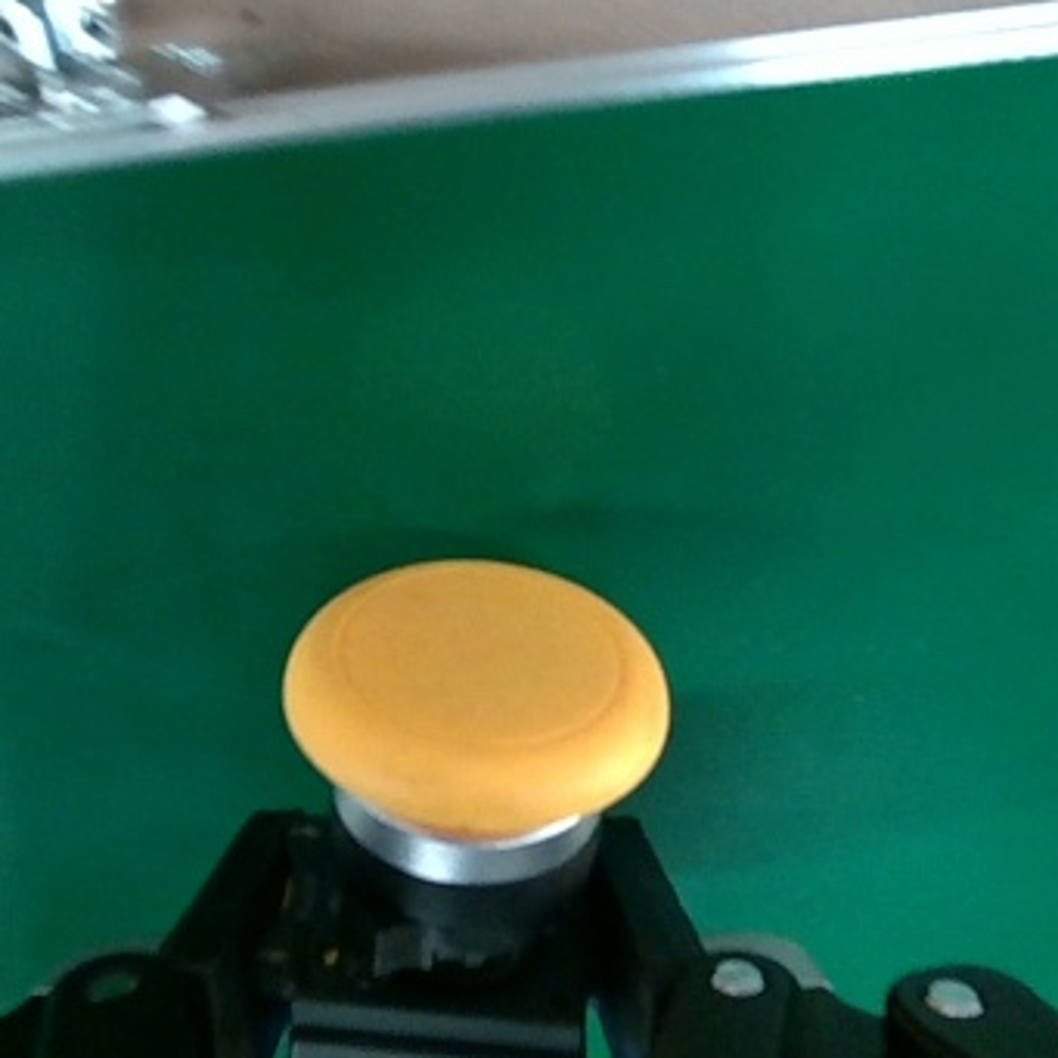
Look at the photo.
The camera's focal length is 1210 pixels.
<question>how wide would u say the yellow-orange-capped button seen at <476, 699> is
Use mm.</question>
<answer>Maybe 40 mm.</answer>
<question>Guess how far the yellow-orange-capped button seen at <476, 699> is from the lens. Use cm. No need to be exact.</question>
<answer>Around 12 cm.</answer>
